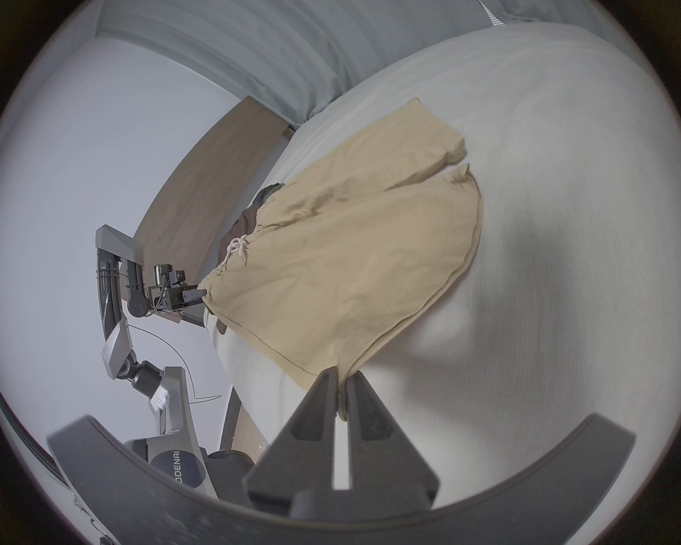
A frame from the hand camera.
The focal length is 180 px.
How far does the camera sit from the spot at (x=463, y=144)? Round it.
Approximately 6 inches

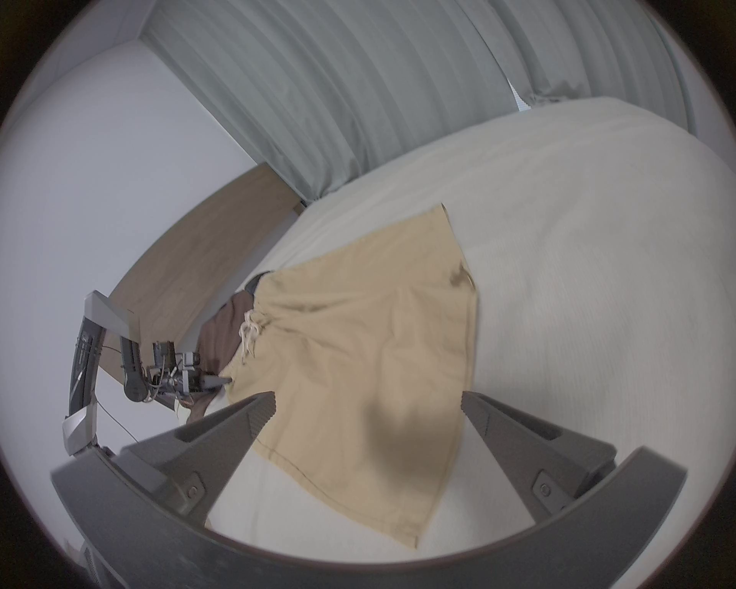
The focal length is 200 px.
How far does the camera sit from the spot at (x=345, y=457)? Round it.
Approximately 6 inches

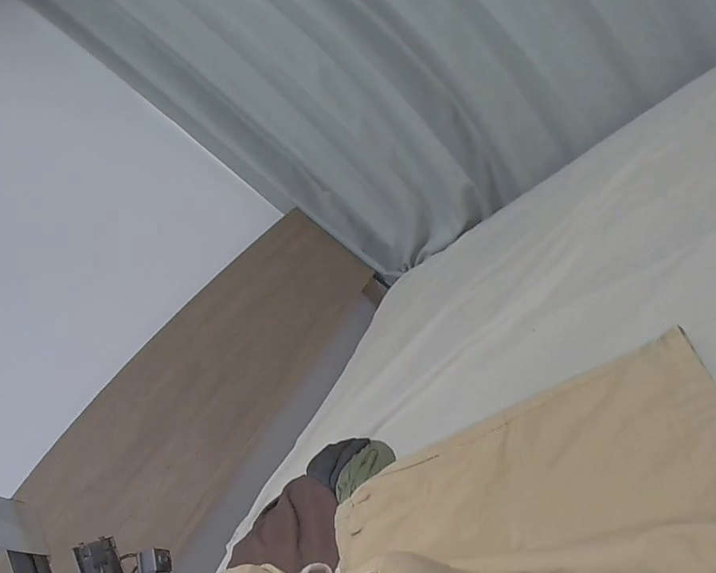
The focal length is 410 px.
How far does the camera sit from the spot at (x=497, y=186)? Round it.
Approximately 48 inches

